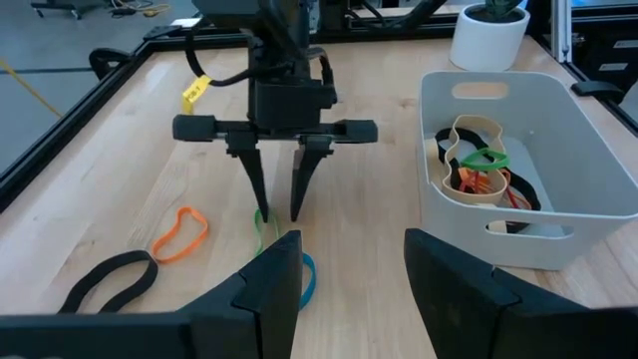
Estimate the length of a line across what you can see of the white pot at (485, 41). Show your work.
True size: about 9.3 cm
Edge pixels: (455, 32), (520, 44)
Size in pixels = sqrt((520 - 455)^2 + (44 - 32)^2) = 66 px
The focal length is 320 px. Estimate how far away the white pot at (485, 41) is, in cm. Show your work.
Distance from the camera = focal length * true size / size in pixels = 320 * 9.3 / 66 = 45.1 cm
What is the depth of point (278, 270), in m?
0.075
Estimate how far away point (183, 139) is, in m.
0.267
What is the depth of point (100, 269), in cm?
28.4
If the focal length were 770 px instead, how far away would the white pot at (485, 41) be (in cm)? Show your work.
Distance from the camera = focal length * true size / size in pixels = 770 * 9.3 / 66 = 108.5 cm
